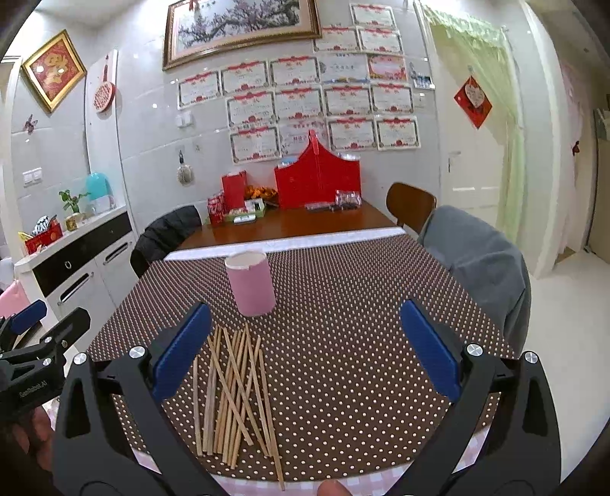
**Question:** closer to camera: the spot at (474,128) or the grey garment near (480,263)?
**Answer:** the grey garment near (480,263)

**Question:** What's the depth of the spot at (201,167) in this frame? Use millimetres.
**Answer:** 1241mm

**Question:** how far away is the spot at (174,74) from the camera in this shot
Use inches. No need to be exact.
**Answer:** 40in

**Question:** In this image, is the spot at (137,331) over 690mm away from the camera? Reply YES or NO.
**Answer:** NO

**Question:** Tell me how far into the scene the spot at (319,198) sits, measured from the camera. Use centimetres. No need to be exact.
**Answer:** 113cm

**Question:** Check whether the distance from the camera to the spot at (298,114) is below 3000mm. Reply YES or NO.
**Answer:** YES

